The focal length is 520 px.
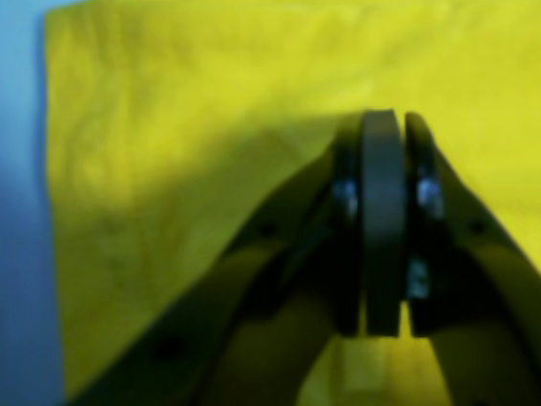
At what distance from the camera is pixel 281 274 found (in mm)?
80

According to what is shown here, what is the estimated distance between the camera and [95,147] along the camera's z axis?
0.14 meters

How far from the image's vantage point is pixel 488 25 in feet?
0.39

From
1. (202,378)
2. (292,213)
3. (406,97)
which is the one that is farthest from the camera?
(406,97)

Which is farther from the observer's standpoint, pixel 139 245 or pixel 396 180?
pixel 139 245

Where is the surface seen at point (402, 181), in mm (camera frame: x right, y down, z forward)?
(24, -4, 90)

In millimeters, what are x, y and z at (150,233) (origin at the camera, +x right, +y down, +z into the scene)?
(-28, 7, 138)

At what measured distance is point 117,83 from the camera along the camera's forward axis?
0.443ft

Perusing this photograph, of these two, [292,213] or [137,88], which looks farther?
[137,88]

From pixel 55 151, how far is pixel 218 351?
0.09 meters

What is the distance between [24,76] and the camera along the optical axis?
140 mm

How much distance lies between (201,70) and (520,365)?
3.97 inches

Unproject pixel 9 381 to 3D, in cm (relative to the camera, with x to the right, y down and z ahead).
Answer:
(-6.3, 4.4, 14.5)

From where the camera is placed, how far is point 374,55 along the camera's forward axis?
4.99 inches

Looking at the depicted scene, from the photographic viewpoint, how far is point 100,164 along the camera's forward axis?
0.14 meters

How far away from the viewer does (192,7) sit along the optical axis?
129mm

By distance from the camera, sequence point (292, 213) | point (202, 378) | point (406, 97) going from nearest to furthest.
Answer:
point (202, 378)
point (292, 213)
point (406, 97)

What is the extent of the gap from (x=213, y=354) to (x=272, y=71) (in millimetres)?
84

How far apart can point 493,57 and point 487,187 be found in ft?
0.11

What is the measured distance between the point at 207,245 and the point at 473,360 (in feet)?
0.25

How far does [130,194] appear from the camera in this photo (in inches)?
5.39

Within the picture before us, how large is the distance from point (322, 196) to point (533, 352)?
0.148 ft

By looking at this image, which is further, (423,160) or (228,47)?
(228,47)
